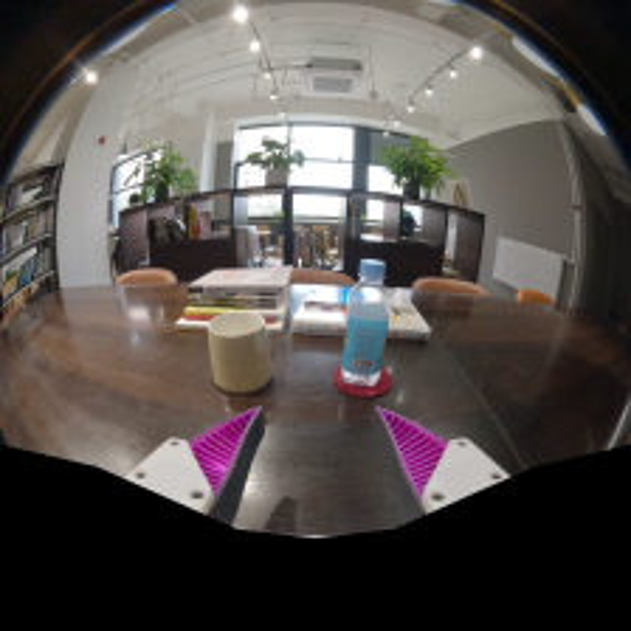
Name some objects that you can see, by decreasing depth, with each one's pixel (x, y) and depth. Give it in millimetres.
1. green potted plant: [274, 159], 1580 mm
2. green potted plant: [421, 164], 1392 mm
3. green potted plant: [164, 173], 1376 mm
4. orange chair: [300, 274], 913 mm
5. orange chair: [145, 274], 894 mm
6. orange chair: [432, 283], 890 mm
7. book: [274, 280], 567 mm
8. book: [325, 311], 530 mm
9. book: [201, 300], 516 mm
10. book: [181, 325], 474 mm
11. red coaster: [384, 384], 337 mm
12. blue water bottle: [367, 305], 295 mm
13. beige mug: [238, 342], 287 mm

